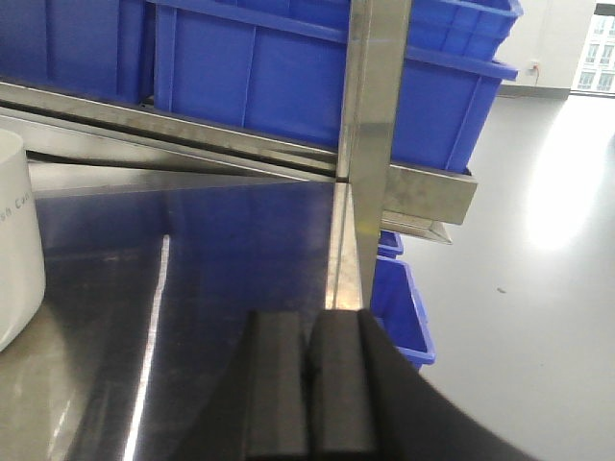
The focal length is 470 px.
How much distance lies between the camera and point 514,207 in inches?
109.97

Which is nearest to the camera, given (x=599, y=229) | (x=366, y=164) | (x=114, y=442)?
(x=114, y=442)

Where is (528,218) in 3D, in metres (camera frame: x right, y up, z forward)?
(1.232, -0.019, 2.671)

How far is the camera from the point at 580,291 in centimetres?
206.1

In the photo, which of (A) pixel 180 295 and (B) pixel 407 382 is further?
(A) pixel 180 295

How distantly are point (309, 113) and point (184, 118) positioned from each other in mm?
162

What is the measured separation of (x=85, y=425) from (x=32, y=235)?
132 mm

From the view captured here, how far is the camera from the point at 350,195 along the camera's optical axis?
1.824 feet

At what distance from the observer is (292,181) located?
0.590 m

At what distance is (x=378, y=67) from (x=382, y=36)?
0.108 ft

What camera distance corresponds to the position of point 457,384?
1490mm

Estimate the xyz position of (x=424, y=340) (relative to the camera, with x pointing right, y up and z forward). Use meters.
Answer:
(0.250, -0.269, 1.019)

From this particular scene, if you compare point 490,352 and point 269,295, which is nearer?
point 269,295

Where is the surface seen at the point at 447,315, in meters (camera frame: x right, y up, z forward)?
(0.533, -0.383, 1.816)

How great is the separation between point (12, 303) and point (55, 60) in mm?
449

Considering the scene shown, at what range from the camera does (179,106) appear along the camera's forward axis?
2.089ft

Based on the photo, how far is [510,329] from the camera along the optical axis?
69.41 inches

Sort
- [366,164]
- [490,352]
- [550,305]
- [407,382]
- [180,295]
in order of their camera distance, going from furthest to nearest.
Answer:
1. [550,305]
2. [490,352]
3. [366,164]
4. [180,295]
5. [407,382]

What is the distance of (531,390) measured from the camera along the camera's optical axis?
1493mm

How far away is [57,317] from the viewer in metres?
0.321

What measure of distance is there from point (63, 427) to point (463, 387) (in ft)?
4.735

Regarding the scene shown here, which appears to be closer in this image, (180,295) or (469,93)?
(180,295)

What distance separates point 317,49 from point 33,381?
1.502ft
